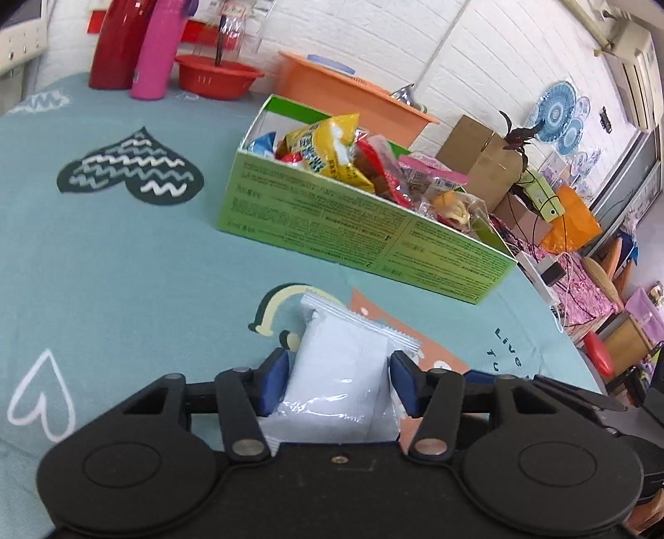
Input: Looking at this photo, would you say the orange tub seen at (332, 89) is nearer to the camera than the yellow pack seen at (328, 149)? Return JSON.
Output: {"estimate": false}
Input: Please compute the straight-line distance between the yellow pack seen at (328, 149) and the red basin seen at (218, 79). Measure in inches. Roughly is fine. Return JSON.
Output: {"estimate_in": 14}
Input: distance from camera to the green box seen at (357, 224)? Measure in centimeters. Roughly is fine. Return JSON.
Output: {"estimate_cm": 23}
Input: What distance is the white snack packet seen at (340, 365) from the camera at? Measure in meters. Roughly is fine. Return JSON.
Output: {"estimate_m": 0.14}
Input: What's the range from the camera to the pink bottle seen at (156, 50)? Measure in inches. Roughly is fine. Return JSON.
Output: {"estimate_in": 12}
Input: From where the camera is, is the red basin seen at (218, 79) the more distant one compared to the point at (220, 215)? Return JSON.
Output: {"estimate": true}
